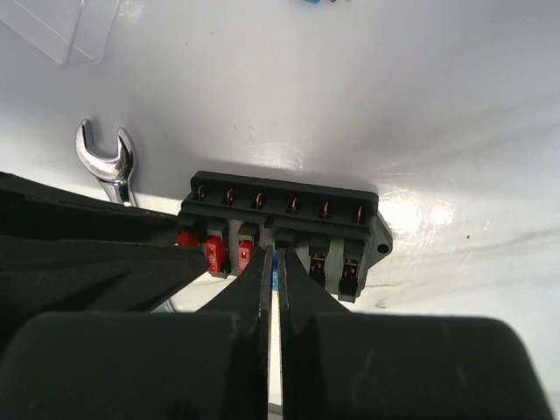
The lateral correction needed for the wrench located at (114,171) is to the left.
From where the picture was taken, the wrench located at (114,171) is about 7.4 in away.
